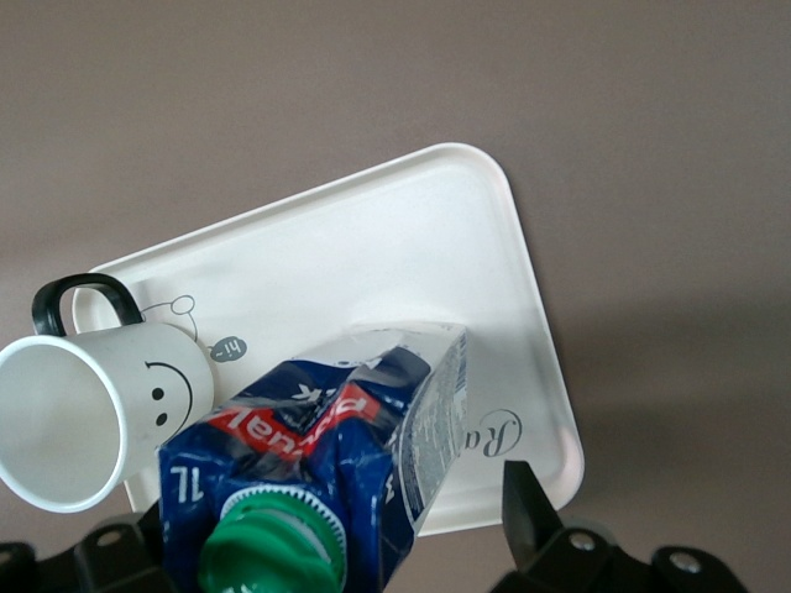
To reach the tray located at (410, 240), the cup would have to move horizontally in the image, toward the right.
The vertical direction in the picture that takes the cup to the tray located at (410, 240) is up.
